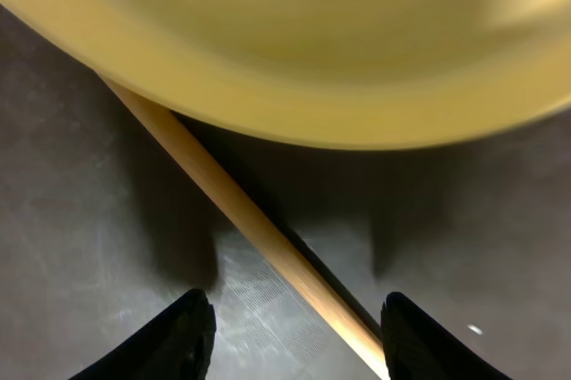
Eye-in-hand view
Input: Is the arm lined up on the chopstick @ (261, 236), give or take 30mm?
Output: yes
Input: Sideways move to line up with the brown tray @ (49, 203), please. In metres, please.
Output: It comes to 0.063m left.
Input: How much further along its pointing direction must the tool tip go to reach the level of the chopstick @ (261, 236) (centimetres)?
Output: The chopstick @ (261, 236): 1.2cm.
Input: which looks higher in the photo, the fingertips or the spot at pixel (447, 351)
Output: In the photo, the fingertips appear higher than the spot at pixel (447, 351).
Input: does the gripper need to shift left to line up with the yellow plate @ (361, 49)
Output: no
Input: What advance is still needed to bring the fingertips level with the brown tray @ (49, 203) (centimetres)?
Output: Approximately 1.0cm.
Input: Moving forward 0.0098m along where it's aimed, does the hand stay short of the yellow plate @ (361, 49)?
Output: yes
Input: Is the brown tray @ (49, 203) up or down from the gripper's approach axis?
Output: Move the gripper up.
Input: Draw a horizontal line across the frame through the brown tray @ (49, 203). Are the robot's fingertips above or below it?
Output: In the frame, the robot's fingertips are below the brown tray @ (49, 203).
